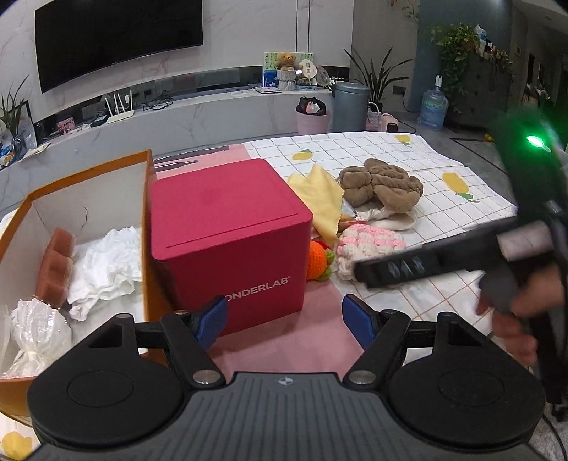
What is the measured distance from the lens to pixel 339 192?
0.350m

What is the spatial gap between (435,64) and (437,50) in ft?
0.530

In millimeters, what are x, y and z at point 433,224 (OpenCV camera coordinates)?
(232, -19, 367)

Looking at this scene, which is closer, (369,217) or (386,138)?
(369,217)

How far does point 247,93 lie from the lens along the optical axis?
155.0cm

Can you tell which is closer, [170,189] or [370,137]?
[170,189]

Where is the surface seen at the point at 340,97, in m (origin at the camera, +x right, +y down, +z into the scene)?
(0.369, -0.921, 1.549)

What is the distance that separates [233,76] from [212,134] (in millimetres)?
489

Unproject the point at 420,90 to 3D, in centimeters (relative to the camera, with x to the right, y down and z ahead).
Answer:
(136.0, -146.5, 209.3)

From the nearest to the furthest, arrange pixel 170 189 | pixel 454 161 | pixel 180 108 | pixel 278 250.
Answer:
pixel 278 250
pixel 170 189
pixel 454 161
pixel 180 108

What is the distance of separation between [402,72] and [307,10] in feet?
3.552

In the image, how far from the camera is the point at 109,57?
109.7 cm

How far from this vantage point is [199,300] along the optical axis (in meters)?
0.187

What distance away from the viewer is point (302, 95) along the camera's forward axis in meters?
1.602

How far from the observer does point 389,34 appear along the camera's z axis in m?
1.649

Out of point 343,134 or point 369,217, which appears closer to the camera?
point 369,217

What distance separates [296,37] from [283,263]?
1973 millimetres

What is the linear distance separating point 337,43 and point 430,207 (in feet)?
6.272

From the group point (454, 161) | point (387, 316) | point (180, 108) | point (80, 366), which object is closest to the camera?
point (80, 366)

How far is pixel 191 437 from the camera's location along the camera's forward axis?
0.040m

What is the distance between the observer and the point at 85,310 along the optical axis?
0.213 meters

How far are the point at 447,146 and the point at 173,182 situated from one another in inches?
88.77

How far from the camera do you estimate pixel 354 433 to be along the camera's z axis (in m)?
0.043
